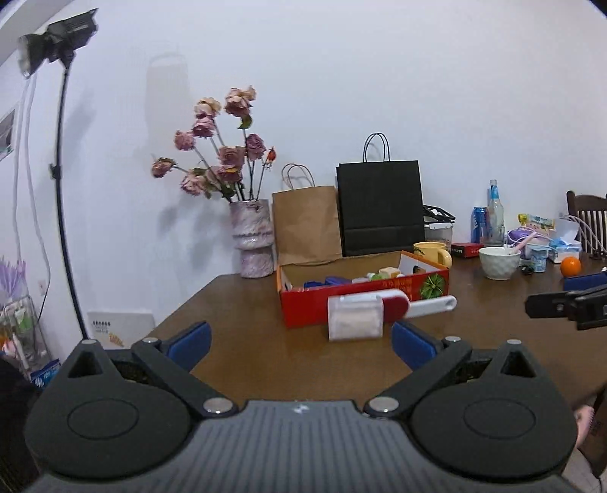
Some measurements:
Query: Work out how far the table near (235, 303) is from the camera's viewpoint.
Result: The camera is separated from the table near (235, 303) by 25.2 inches.
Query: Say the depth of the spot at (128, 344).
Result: The camera's distance to the spot at (128, 344) comes out to 42.0 inches.
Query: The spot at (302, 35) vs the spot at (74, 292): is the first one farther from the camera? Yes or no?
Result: yes
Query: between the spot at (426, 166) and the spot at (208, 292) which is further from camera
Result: In this photo, of the spot at (426, 166) and the spot at (208, 292), the more distant one is the spot at (426, 166).
